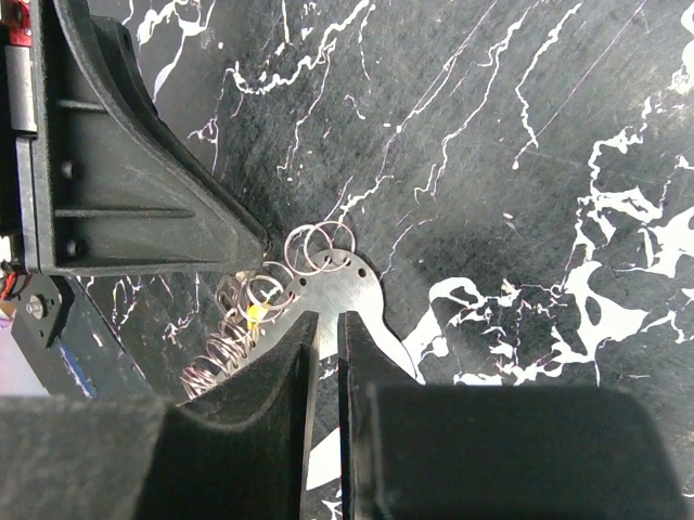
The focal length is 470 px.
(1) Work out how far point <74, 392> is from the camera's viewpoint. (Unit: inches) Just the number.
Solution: 14.7
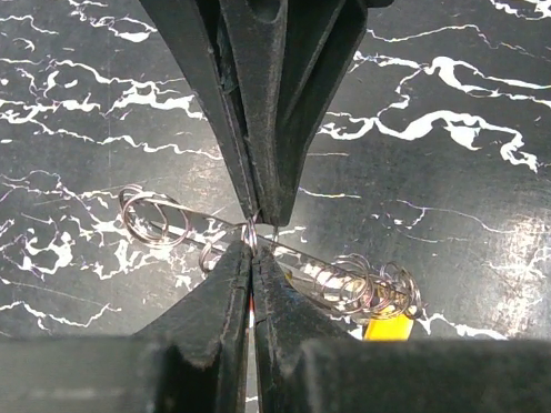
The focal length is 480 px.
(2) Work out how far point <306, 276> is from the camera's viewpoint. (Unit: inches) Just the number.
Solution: 11.5
